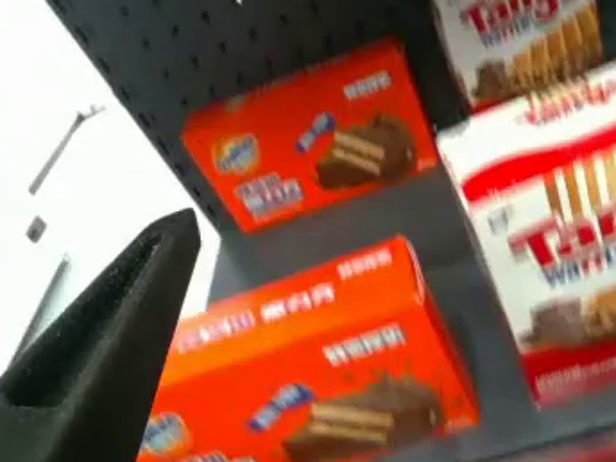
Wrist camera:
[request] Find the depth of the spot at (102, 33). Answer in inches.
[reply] 17.4
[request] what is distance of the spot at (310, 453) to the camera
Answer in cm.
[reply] 28.6
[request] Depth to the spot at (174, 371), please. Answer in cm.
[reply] 25.7
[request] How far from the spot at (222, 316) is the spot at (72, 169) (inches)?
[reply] 150.3
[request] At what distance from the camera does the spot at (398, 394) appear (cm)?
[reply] 25.9
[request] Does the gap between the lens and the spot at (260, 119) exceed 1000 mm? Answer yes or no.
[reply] No
